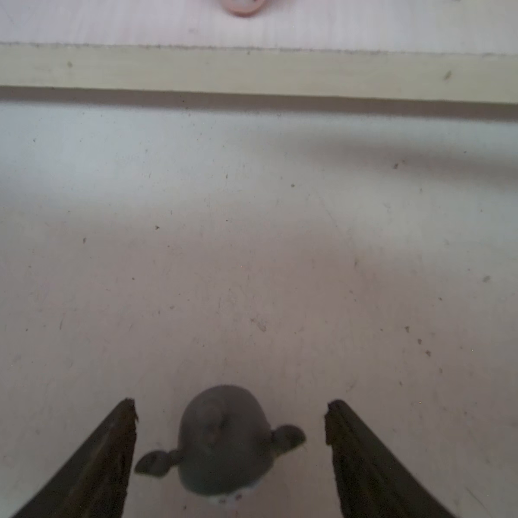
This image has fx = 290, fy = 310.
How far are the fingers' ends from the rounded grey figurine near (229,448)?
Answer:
0.018 m
